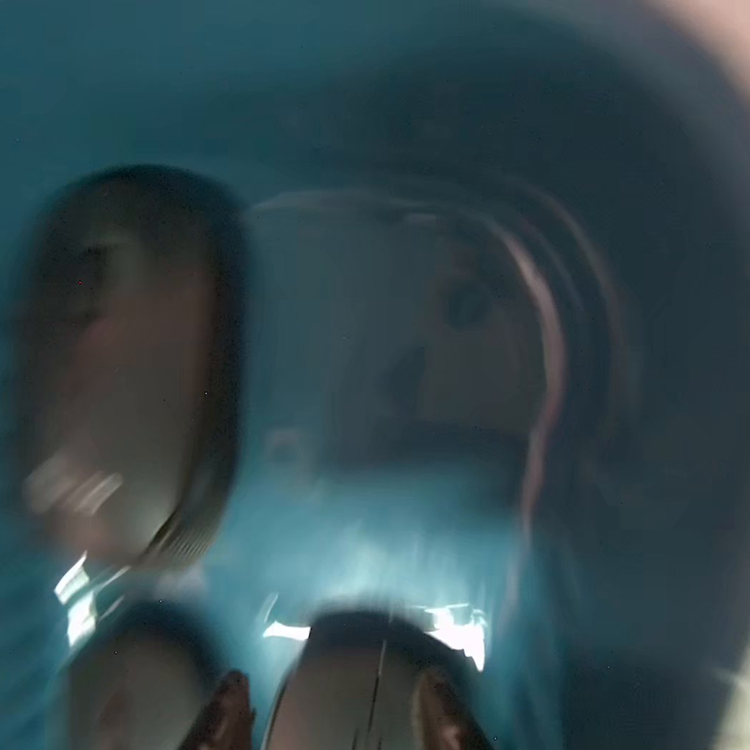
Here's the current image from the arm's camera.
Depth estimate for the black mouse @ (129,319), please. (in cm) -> 11.2 cm
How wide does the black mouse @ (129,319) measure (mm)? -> 56 mm
